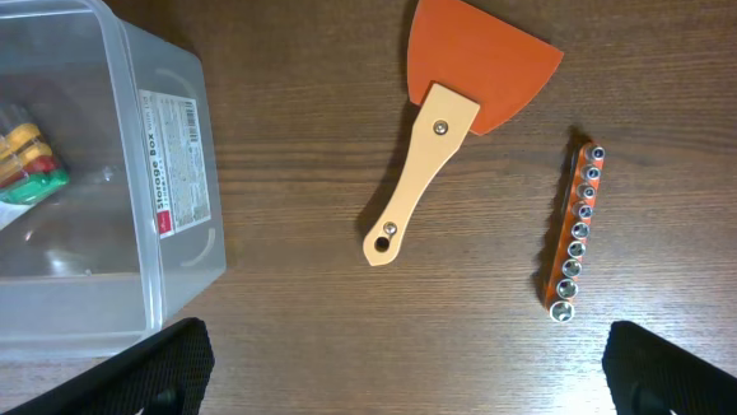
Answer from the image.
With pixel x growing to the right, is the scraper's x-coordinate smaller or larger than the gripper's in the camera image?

larger

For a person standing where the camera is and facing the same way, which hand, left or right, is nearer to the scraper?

right

